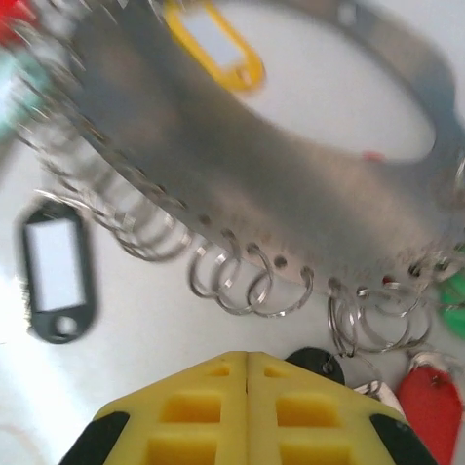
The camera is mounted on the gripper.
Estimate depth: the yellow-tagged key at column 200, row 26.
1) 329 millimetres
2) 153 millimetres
2)
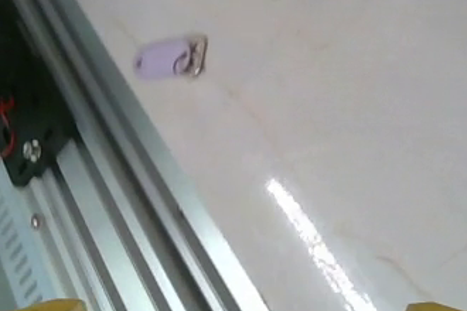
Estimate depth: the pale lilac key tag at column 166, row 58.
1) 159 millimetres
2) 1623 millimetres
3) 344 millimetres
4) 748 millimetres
3)
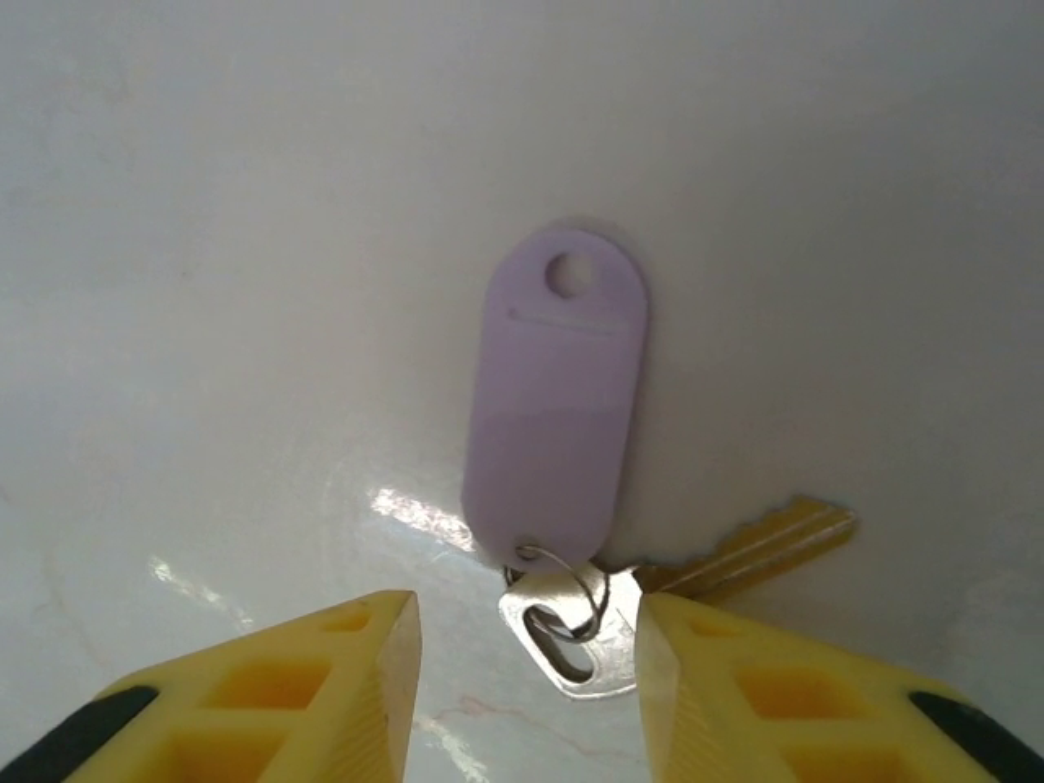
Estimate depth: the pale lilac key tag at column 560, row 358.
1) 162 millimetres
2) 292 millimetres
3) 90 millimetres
3)
